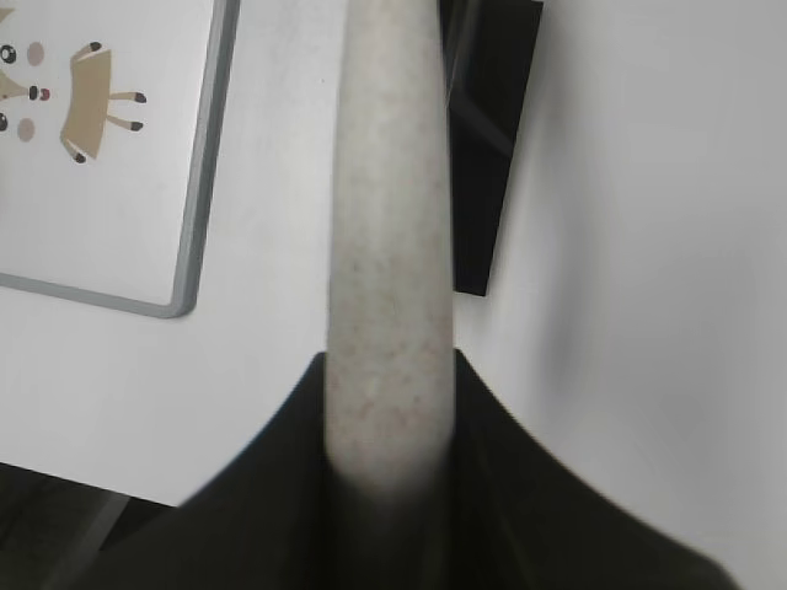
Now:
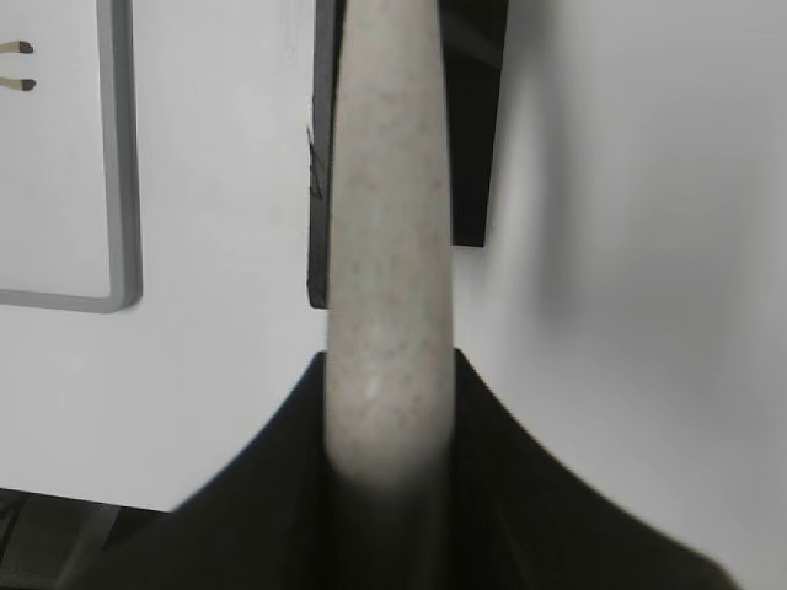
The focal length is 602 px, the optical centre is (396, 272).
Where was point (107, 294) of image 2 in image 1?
[167, 301]
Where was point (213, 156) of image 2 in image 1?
[274, 199]
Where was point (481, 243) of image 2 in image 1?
[483, 293]
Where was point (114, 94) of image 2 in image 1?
[205, 141]
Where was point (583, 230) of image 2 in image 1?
[568, 290]
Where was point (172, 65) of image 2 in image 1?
[254, 125]
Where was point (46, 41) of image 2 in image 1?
[158, 94]
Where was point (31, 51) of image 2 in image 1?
[144, 101]
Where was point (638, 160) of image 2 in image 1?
[616, 238]
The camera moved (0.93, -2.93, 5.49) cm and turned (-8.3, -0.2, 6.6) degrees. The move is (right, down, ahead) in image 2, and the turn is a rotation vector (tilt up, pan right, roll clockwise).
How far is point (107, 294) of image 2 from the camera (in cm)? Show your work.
Match in image 1: (167, 301)
Lens distortion: small
Corrected for the turn = (167, 301) rotated by (8.3, 0.2, -6.6) degrees = (169, 240)
Shift in x = 169 - 107 = 62 px
Pixels from centre = 169 - 396 = -227 px
Depth = (focal length × move right - pixels from centre × move ahead) / shift = (602 × 0.93 - (-227) × 5.49) / 62 = (559.86 - (-1246.23)) / 62 = 1806.09 / 62 = 29.1 cm
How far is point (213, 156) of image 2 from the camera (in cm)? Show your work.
Match in image 1: (274, 199)
Lens distortion: small
Corrected for the turn = (274, 199) rotated by (8.3, 0.2, -6.6) degrees = (260, 124)
Shift in x = 260 - 213 = 47 px
Pixels from centre = 260 - 396 = -136 px
Depth = (focal length × move right - pixels from centre × move ahead) / shift = (602 × 0.93 - (-136) × 5.49) / 47 = (559.86 - (-746.64)) / 47 = 1306.5 / 47 = 27.8 cm
